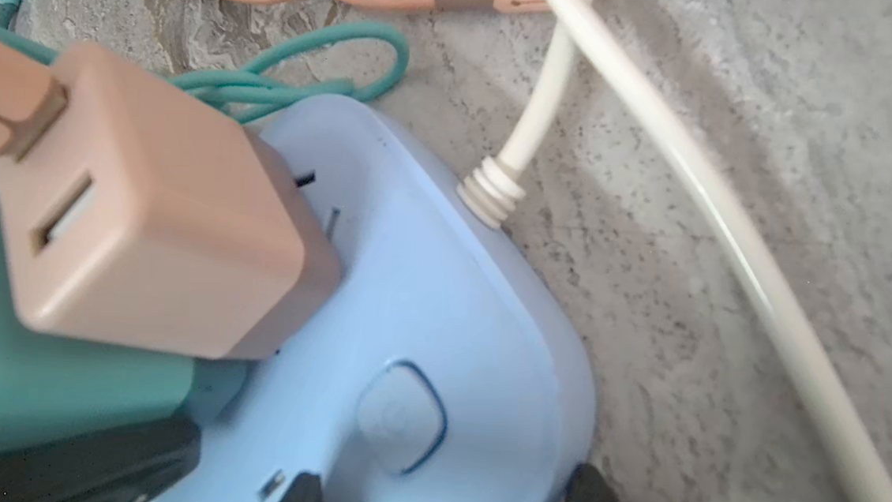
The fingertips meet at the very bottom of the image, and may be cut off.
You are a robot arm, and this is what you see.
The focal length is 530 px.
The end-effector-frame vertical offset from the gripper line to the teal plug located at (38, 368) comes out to 3.4 cm up.
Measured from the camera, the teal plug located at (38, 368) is 7.5 cm away.
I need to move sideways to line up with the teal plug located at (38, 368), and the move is 5.4 cm to the left.
